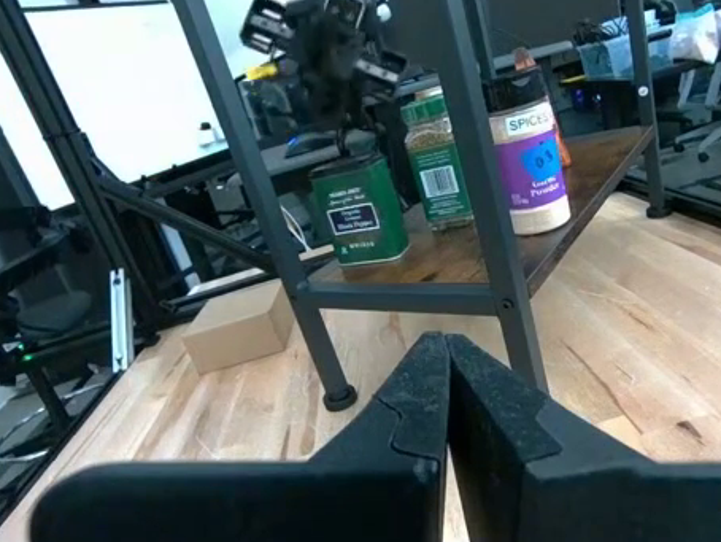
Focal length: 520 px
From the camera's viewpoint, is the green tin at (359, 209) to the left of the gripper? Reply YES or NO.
YES
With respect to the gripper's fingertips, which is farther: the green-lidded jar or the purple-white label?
green-lidded jar
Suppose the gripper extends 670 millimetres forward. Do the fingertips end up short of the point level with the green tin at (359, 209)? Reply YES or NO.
NO
